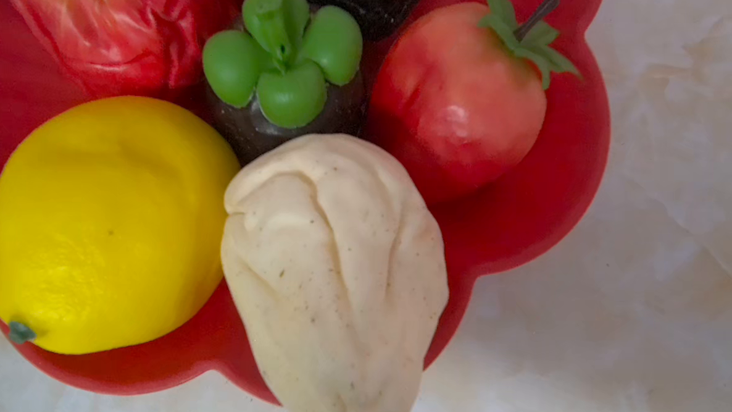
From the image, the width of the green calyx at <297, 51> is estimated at 0.04 m.
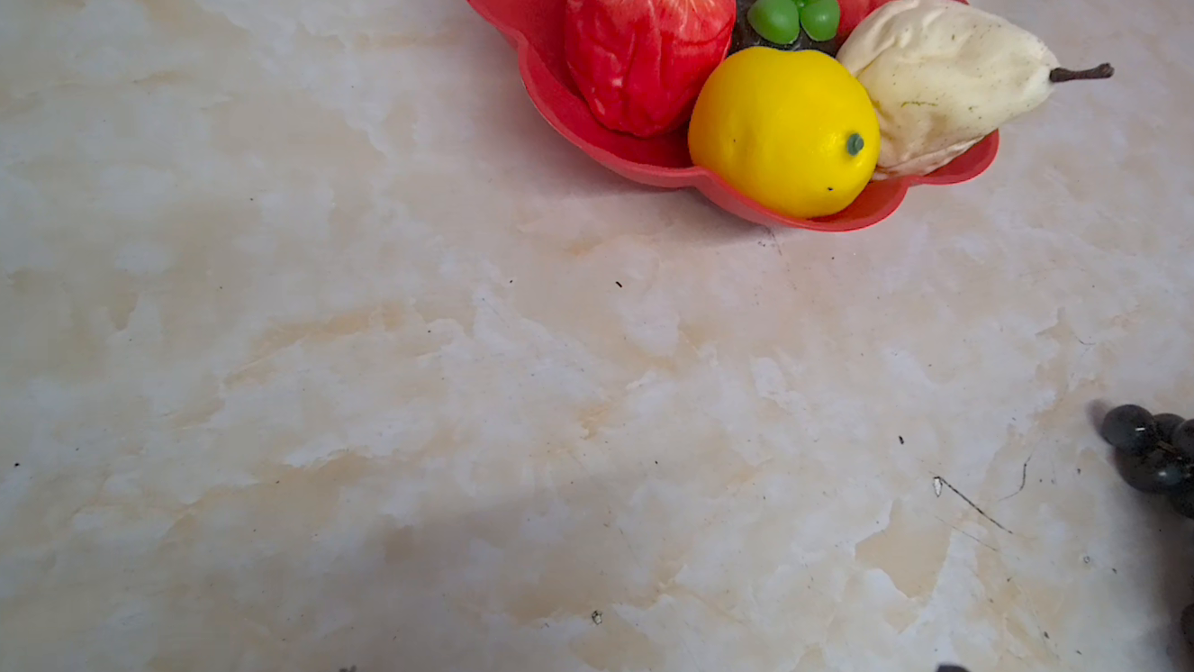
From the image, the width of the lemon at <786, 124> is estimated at 0.07 m.
